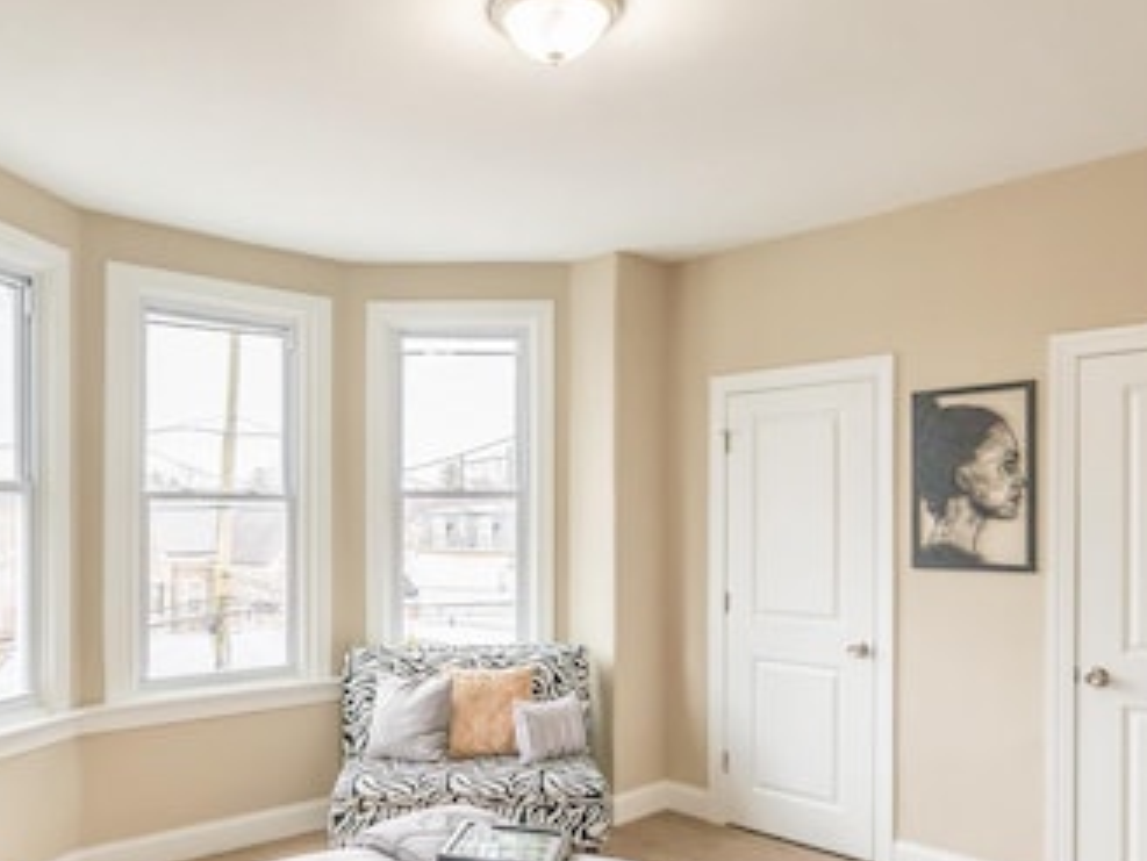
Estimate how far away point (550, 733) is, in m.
4.312
